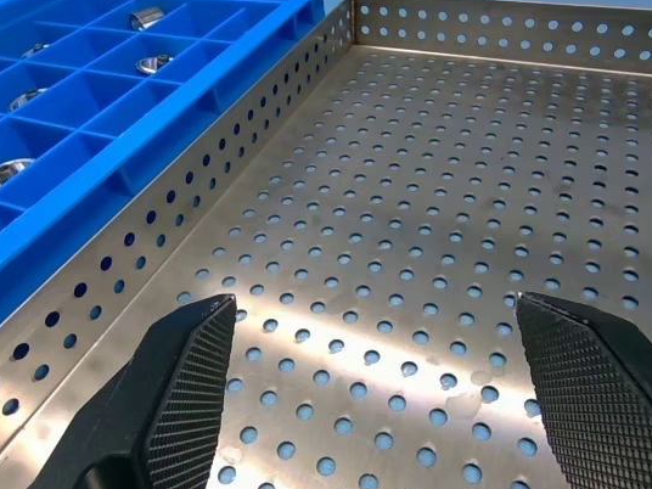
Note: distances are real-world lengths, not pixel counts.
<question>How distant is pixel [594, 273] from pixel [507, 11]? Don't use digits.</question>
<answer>twenty-four centimetres</answer>
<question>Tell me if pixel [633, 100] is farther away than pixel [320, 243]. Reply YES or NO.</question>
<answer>YES</answer>
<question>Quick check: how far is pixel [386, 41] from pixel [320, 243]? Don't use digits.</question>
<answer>twenty-five centimetres</answer>
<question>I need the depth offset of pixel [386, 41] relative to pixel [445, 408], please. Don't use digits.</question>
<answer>twenty-four centimetres</answer>
